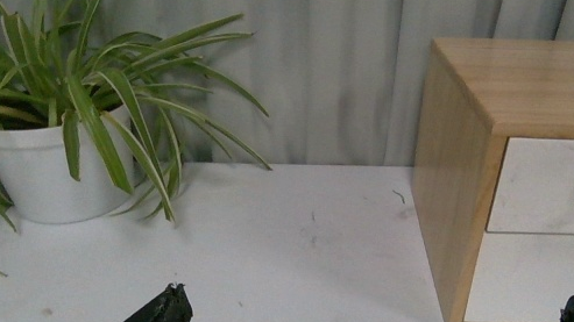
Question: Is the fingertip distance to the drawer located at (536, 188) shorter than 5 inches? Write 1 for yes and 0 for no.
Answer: 0

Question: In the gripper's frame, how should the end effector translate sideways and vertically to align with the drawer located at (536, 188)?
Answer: right: 5.8 inches and down: 3.9 inches

